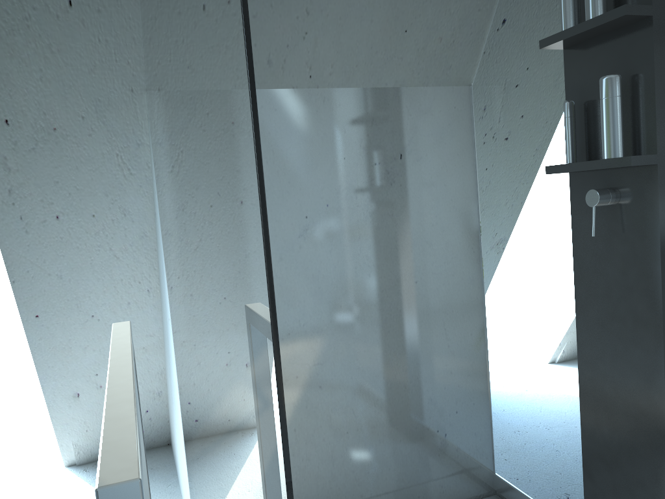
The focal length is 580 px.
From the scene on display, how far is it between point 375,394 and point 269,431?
1392 mm

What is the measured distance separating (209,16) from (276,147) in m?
1.14

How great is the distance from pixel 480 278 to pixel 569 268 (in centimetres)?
41

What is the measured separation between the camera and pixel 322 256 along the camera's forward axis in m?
1.72

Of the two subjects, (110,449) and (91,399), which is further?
(91,399)

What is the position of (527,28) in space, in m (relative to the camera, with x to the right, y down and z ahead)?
(0.54, -0.61, 1.58)

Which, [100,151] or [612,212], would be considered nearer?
[612,212]

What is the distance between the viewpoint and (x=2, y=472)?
2423 millimetres

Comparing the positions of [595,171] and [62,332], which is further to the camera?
[62,332]

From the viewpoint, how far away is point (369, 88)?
1.74 metres

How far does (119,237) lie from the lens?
1794 mm

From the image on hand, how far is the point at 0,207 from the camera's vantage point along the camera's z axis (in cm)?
160

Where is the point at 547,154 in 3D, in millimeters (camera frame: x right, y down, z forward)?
(583, -258, 1564)

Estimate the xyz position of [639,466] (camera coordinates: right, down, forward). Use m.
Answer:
(0.70, 0.49, 1.31)

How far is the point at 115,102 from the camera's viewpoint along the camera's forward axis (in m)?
1.52

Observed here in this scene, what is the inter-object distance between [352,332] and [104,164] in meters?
0.87

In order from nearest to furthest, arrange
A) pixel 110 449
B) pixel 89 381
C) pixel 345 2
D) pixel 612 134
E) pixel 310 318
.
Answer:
pixel 110 449 < pixel 612 134 < pixel 345 2 < pixel 310 318 < pixel 89 381

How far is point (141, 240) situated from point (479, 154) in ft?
3.66

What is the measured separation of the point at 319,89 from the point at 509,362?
103 centimetres

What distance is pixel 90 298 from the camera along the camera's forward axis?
191 centimetres

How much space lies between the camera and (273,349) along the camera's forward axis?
0.42 m

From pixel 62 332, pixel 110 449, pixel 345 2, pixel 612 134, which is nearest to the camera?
pixel 110 449

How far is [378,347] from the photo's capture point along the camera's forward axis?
5.90 feet
